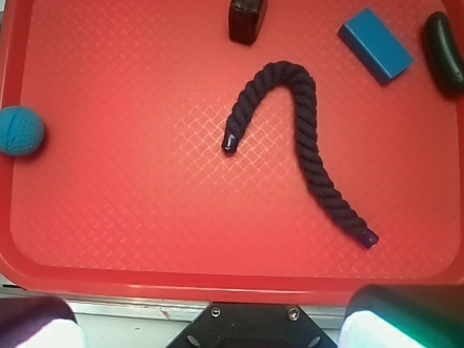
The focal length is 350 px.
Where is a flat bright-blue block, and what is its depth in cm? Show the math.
Pixel: (376, 44)
Endpoints: (352, 18), (399, 74)
Size in pixels = √((399 − 352)² + (74 − 18)²) = 73 px
Real size ≈ 6.2 cm
Depth = focal length × real size ÷ size in pixels = 350 × 6.2 ÷ 73 = 29.7 cm
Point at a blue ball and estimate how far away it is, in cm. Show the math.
Pixel: (17, 131)
Endpoints: (17, 106), (17, 156)
Size in pixels = 156 − 106 = 50 px
Real size ≈ 3.9 cm
Depth = focal length × real size ÷ size in pixels = 350 × 3.9 ÷ 50 = 27.3 cm
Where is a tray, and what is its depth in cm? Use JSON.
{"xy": [146, 241], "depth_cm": 28.6}
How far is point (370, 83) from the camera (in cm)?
29.3
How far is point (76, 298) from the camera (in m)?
0.283
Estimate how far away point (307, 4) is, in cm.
30.1
